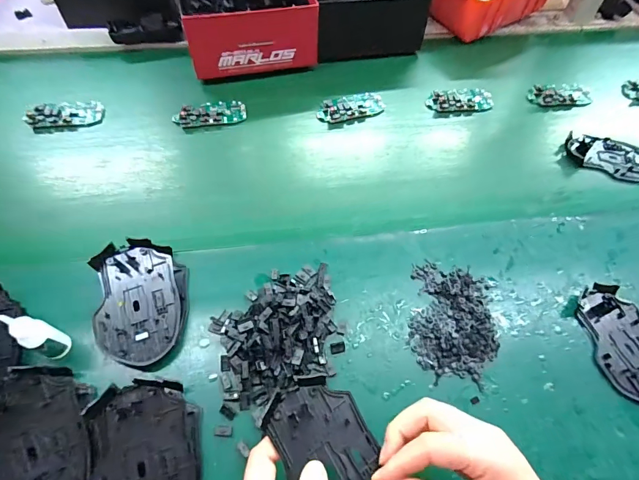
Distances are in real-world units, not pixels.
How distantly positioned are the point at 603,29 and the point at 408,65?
0.40 metres

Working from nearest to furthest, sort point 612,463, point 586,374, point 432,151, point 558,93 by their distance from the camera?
point 612,463, point 586,374, point 432,151, point 558,93

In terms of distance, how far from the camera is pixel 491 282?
15.79 inches

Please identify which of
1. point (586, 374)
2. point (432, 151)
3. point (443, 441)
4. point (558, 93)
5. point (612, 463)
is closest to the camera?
point (443, 441)

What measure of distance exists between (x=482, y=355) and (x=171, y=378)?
0.28m

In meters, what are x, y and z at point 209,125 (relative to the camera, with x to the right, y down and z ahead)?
(-0.151, -0.158, 0.521)

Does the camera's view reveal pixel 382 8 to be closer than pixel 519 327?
No

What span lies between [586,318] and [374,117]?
35.8 centimetres

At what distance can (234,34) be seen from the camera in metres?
0.53

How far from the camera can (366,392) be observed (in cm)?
34.3

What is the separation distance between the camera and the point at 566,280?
0.41m

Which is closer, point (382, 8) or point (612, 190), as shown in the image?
point (612, 190)

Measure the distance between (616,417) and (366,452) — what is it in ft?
0.77

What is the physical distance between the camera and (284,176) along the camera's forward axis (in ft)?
1.59

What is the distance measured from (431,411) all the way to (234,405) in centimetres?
16.4

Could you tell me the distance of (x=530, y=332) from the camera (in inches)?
14.82

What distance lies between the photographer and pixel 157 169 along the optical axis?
18.82 inches

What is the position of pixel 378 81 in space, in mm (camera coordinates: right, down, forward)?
(98, -264, 626)

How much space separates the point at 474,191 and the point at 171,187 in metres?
0.38

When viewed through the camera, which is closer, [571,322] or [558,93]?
[571,322]

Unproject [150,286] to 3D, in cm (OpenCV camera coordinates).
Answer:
(-16.1, 4.4, 36.5)

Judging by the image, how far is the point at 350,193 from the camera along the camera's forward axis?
466 millimetres

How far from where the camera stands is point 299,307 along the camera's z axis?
36.5cm
